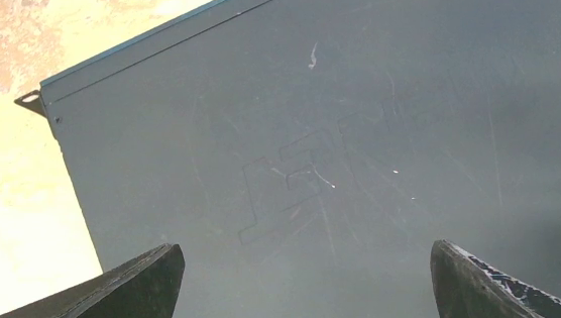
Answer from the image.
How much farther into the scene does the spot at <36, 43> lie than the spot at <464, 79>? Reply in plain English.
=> The spot at <36, 43> is farther from the camera than the spot at <464, 79> by 11.3 centimeters.
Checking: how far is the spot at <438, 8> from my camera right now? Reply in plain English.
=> The spot at <438, 8> sits 29.6 centimeters from the camera.
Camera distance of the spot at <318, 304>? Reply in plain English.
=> From the viewpoint of this photo, the spot at <318, 304> is 26.3 centimeters away.
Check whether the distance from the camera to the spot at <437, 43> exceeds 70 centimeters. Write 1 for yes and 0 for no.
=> 0
